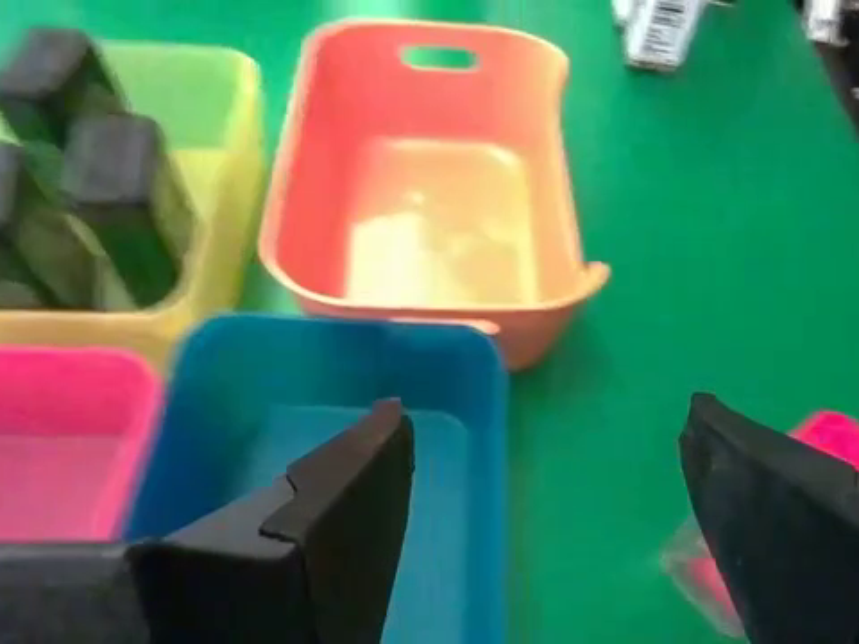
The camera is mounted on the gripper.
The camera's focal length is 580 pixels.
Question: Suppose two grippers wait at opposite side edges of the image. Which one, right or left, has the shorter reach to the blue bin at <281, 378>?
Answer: left

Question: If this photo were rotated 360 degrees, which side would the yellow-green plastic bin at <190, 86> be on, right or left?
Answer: left

